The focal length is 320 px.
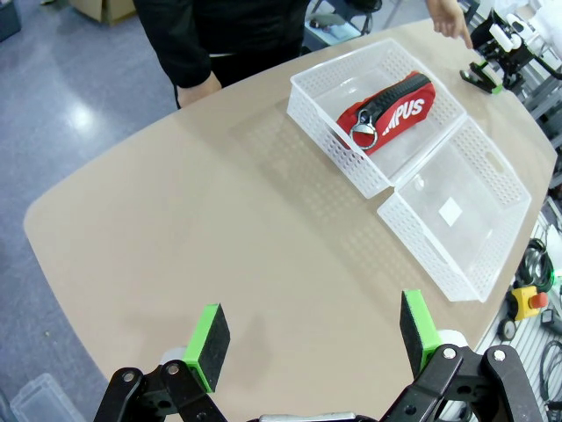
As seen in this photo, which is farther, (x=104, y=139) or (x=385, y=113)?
(x=104, y=139)

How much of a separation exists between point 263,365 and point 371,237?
23.7cm

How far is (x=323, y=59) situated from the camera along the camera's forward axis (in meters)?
0.571

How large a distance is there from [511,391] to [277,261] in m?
0.357

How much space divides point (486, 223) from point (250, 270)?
458 millimetres

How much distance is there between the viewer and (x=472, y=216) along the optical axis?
525 millimetres

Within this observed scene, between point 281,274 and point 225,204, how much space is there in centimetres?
11.9

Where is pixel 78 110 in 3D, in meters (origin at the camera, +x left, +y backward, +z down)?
(1.081, -1.385, -0.558)

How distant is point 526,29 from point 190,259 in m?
0.877

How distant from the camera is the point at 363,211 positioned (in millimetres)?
470

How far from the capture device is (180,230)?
0.395 meters

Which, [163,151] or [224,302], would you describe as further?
[163,151]

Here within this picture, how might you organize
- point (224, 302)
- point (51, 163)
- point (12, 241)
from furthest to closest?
point (51, 163) > point (12, 241) > point (224, 302)

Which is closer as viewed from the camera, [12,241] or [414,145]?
[414,145]

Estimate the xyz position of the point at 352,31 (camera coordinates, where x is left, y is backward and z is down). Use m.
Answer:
(-0.387, -1.521, -1.012)

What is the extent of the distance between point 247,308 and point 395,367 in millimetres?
227

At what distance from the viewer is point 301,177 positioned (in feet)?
1.526

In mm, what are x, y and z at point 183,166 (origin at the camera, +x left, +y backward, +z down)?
(138, -426, -68)

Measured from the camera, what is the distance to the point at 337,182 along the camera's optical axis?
0.477 m

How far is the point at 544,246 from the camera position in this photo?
0.692 metres

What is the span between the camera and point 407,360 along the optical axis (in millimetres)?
402

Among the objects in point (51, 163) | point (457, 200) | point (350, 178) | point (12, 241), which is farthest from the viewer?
point (51, 163)

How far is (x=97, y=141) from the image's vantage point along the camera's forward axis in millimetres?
1358
